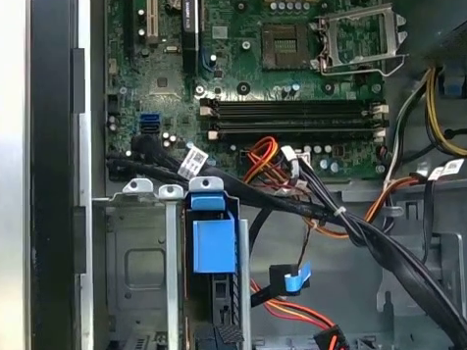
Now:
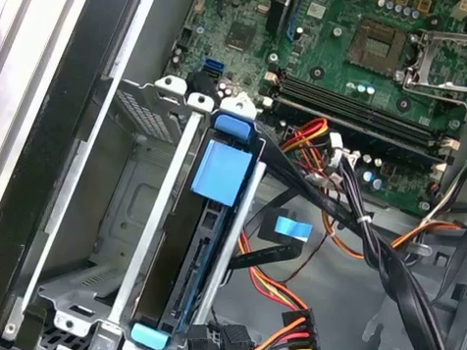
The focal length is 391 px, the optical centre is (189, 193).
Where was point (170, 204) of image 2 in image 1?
[180, 290]
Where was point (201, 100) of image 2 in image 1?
[170, 190]
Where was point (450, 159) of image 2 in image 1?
[385, 122]
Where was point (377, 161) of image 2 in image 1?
[326, 148]
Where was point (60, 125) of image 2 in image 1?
[57, 272]
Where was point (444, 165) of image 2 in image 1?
[383, 130]
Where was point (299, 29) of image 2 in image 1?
[213, 57]
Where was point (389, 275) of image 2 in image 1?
[381, 253]
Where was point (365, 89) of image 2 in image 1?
[291, 87]
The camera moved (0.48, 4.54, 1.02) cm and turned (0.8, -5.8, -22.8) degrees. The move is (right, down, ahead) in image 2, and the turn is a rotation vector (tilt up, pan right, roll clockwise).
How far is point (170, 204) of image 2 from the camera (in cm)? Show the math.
Match in image 1: (180, 290)
Lens distortion: small
With the camera's turn undone = (180, 290) rotated by (-0.8, 5.8, 22.8) degrees = (181, 292)
Parallax in y = 292 − 204 = 88 px
Pixels from centre = 292 − 193 = 99 px
Depth = (focal length × move down − pixels from centre × move ahead) / parallax = (391 × 4.54 − 99 × 1.02) / 88 = (1775.14 − 100.98) / 88 = 1674.16 / 88 = 19.0 cm
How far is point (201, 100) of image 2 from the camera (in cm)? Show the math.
Match in image 1: (170, 190)
Lens distortion: small
With the camera's turn undone = (170, 190) rotated by (-0.8, 5.8, 22.8) degrees = (210, 196)
Parallax in y = 196 − 100 = 96 px
Pixels from centre = 196 − 193 = 3 px
Depth = (focal length × move down − pixels from centre × move ahead) / parallax = (391 × 4.54 − 3 × 1.02) / 96 = (1775.14 − 3.06) / 96 = 1772.08 / 96 = 18.5 cm
